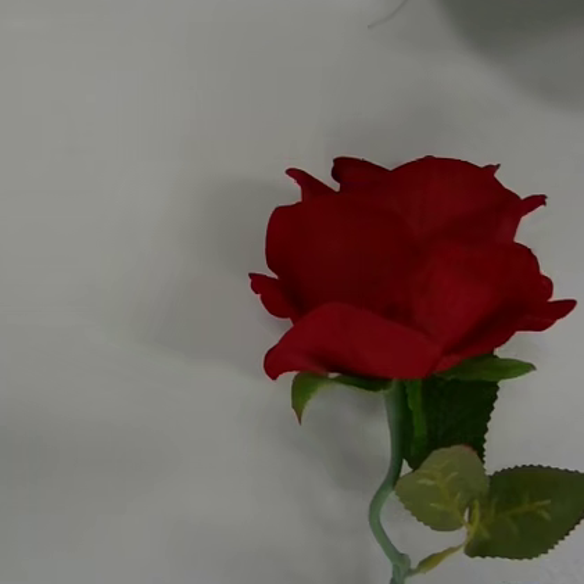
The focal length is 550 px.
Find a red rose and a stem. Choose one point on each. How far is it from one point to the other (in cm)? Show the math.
Red rose: pixel (423, 268), depth ≈ 13.5 cm
Stem: pixel (402, 569), depth ≈ 22.3 cm
Gap across the image ≈ 11.4 cm
Depth gap = 22.3 - 13.5 = 8.8 cm
Distance = sqrt(gap across the image^2 + depth gap^2) = sqrt(11.4^2 + 8.8^2) = 14.4 cm
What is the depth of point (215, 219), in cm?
19.2
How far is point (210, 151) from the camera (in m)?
0.185
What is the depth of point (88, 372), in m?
0.208
